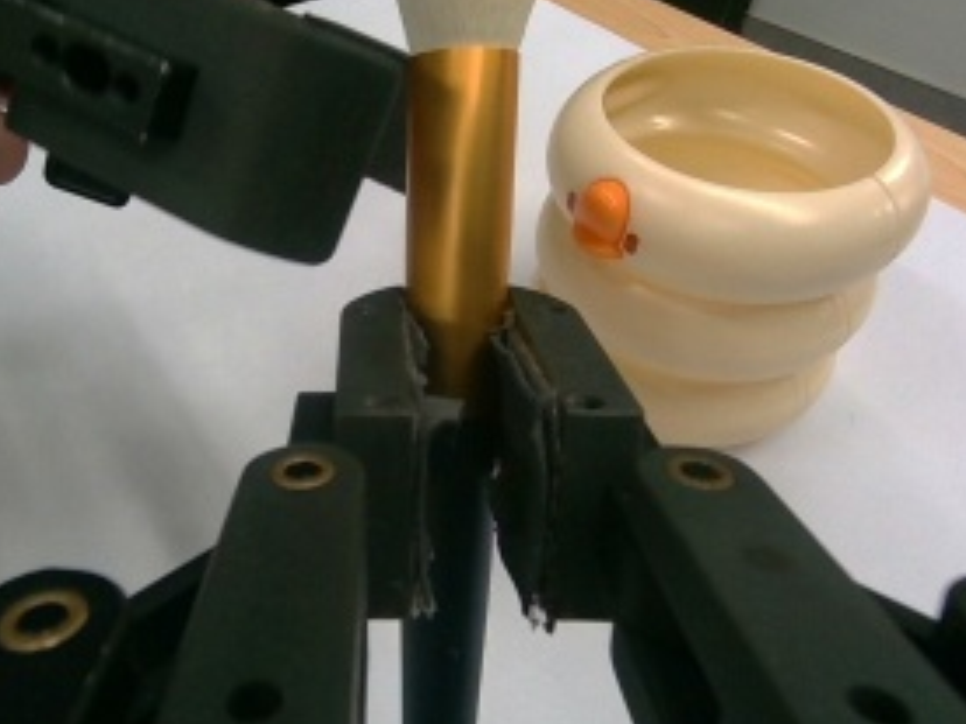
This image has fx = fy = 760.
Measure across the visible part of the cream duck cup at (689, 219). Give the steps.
Physical span ≈ 10.2 cm
Edges: (550, 133), (860, 324)
Span in the image = √((860 - 550)² + (324 - 133)²) = 364 px
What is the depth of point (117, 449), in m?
0.26
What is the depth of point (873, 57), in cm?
179.1
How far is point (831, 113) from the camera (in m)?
0.23
